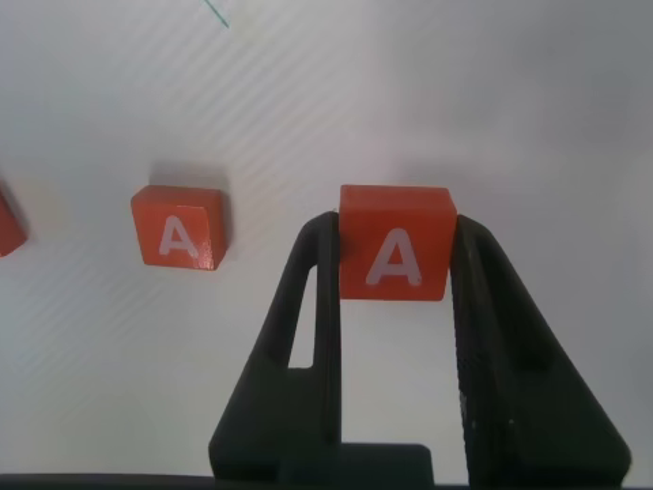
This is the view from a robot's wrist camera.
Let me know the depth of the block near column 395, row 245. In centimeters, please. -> It's 11.6 centimeters away.
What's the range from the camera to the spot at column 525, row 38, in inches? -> It's roughly 5.4 inches from the lens.
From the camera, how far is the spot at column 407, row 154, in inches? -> The depth is 6.4 inches.
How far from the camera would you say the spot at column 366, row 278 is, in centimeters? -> It's roughly 12.2 centimeters from the lens.
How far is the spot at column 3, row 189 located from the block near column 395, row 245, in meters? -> approx 0.170 meters
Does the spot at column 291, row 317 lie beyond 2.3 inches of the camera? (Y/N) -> Y.
